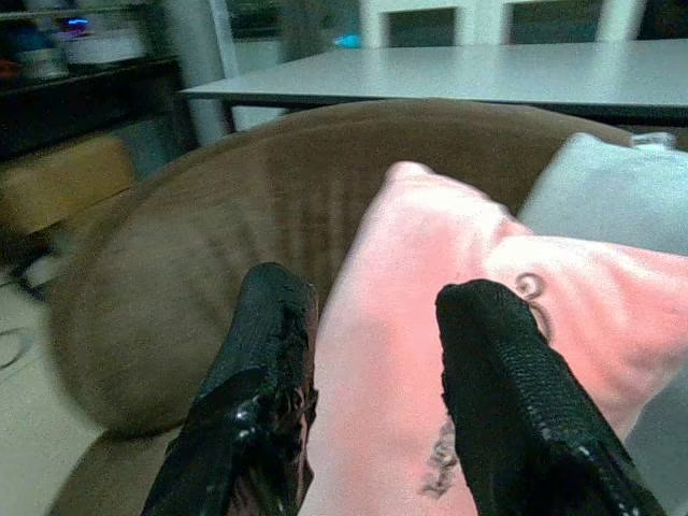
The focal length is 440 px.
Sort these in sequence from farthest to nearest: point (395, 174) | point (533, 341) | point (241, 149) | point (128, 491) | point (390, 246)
point (241, 149) > point (128, 491) > point (395, 174) > point (390, 246) > point (533, 341)

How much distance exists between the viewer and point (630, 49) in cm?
89.4

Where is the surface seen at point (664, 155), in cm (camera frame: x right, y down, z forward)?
(25.0, -7.8, 33.9)

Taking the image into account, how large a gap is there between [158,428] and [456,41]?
1204mm

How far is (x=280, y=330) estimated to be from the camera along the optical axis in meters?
0.071

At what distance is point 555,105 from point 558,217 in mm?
307

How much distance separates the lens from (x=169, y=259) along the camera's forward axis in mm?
565

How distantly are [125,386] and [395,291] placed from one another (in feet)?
1.360

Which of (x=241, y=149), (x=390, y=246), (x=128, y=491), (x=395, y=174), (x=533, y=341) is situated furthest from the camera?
(x=241, y=149)

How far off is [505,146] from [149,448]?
601mm

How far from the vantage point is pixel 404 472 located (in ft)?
0.818

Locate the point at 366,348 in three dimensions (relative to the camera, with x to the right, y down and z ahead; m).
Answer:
(0.014, 0.065, 0.302)

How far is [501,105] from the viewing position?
23.19 inches

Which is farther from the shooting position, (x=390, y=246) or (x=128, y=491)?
(x=128, y=491)

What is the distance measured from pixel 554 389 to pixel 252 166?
23.48 inches

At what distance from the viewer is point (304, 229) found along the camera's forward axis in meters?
0.611

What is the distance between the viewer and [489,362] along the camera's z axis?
71mm

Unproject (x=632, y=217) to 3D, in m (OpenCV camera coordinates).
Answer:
(0.203, -0.027, 0.306)

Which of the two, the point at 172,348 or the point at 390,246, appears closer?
the point at 390,246

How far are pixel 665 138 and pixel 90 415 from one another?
689 mm

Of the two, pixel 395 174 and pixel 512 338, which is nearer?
pixel 512 338

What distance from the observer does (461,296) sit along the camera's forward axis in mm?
91

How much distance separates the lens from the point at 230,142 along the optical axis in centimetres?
63.9
